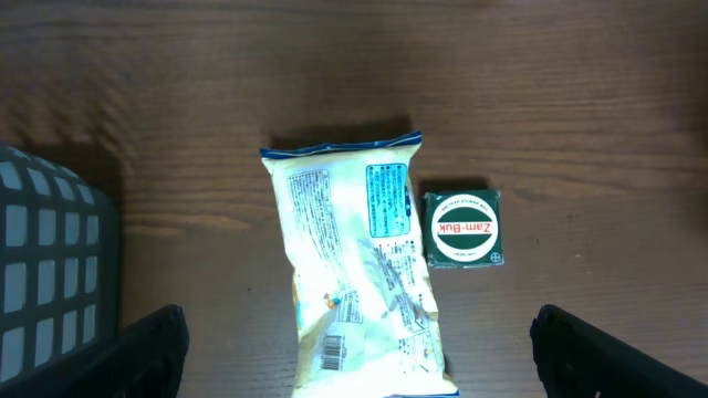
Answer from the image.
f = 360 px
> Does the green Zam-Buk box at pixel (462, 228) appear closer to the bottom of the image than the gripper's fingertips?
no
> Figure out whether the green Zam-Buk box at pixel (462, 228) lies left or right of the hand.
right
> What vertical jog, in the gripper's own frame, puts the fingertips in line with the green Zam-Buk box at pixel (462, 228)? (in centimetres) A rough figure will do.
down 8
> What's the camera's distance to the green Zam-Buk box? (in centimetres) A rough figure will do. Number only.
30
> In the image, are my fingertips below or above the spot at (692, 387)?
above
